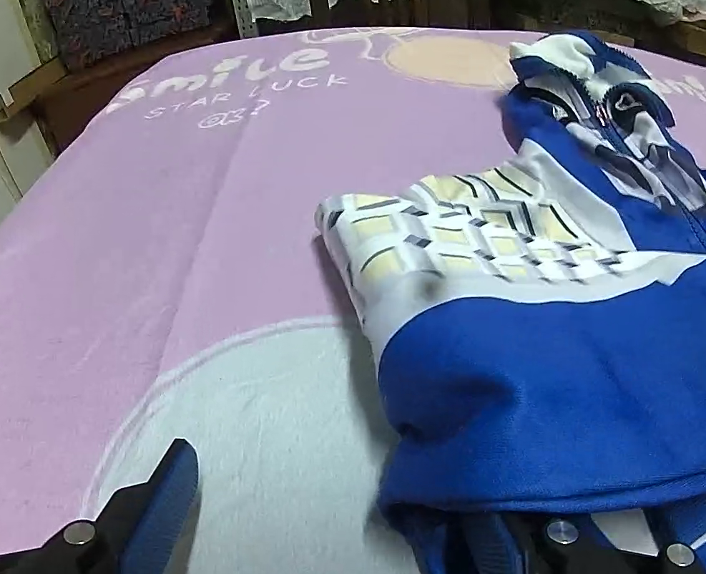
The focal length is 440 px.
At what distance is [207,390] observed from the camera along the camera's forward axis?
0.14 m

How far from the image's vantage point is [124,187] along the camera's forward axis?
26.2cm

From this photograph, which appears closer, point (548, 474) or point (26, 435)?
point (548, 474)

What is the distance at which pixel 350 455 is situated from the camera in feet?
0.41

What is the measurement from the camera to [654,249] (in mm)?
177

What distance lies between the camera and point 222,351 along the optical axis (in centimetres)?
15.7

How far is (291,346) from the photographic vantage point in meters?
0.15

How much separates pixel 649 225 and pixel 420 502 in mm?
183

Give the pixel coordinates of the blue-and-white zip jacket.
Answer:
(593, 304)

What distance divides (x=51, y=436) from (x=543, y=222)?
229 mm

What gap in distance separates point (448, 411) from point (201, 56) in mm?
513

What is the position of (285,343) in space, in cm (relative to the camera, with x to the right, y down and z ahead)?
(-2.4, 2.0, 15.6)

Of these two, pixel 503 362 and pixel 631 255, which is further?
pixel 631 255

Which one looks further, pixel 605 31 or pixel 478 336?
pixel 605 31

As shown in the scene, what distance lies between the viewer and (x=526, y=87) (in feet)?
0.92

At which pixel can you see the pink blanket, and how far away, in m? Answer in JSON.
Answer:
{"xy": [106, 274], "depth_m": 0.198}

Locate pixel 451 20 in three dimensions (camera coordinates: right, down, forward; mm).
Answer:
(219, -578, 807)

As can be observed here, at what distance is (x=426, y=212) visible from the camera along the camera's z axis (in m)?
0.18

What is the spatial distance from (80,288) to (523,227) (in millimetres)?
218
